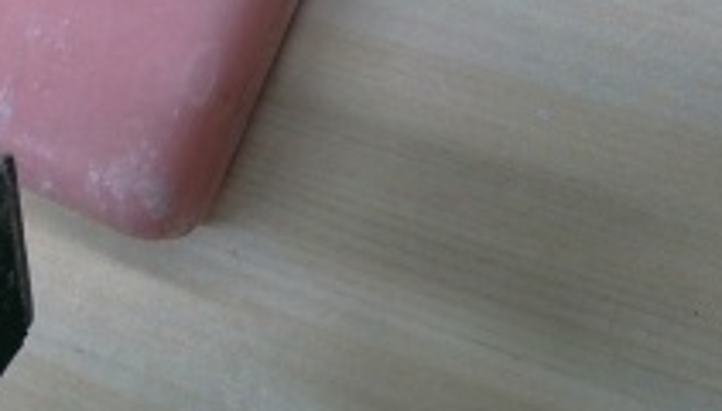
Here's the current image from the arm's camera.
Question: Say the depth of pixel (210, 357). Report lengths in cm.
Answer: 14.6

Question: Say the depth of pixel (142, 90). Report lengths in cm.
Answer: 11.6

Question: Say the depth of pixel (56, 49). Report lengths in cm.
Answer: 11.7

